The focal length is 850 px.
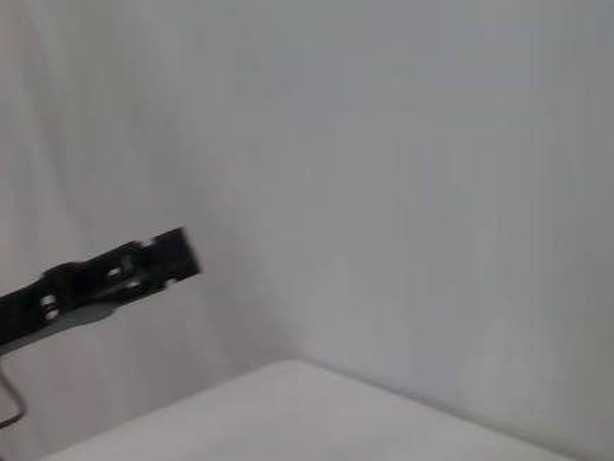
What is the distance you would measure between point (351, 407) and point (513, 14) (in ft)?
1.311

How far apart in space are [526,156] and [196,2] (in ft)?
1.448

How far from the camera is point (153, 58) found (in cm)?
101.2

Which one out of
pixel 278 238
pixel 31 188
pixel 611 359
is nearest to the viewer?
pixel 611 359

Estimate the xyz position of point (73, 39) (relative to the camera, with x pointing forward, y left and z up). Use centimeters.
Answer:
(117.3, 32.5, 26.6)

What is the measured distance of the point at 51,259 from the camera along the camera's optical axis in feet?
4.850

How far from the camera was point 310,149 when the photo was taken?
2.694 ft

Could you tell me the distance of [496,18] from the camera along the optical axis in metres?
0.610

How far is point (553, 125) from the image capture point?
23.49 inches

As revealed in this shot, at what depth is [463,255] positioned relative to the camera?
0.701 m

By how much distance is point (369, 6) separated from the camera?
70.5 cm

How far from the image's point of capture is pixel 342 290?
33.24 inches

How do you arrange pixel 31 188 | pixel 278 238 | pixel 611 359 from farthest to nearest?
pixel 31 188, pixel 278 238, pixel 611 359

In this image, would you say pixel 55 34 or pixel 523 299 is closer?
pixel 523 299

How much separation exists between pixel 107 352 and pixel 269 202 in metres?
0.607

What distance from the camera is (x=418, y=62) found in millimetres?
679

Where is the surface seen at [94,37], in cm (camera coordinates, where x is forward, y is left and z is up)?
(111.9, 28.2, 25.7)

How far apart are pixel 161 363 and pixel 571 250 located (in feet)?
2.470

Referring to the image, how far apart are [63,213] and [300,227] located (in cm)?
63.6

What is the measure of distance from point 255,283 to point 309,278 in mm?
105

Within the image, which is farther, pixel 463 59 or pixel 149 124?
pixel 149 124

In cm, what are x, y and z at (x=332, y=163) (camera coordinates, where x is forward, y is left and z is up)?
(80.0, -2.5, 6.4)

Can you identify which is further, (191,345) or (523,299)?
(191,345)
